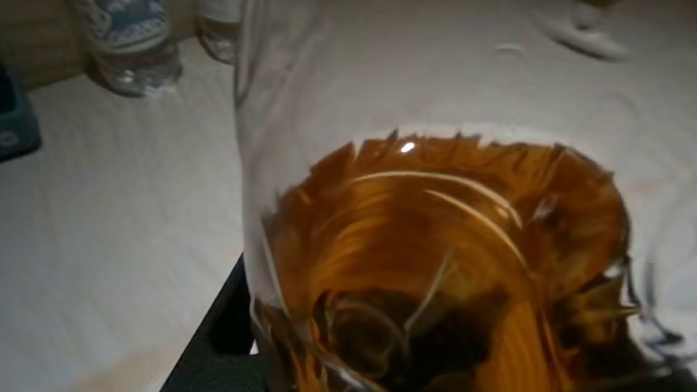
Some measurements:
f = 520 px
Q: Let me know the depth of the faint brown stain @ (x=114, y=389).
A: That's 27.1 cm.
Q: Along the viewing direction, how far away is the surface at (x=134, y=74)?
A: I'd estimate 42.7 cm.
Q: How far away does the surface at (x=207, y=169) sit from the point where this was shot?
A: Somewhere near 38.1 cm.
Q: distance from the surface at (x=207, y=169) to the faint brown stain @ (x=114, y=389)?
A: I get 16.5 cm.
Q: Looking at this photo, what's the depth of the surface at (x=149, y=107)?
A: Around 43.0 cm.
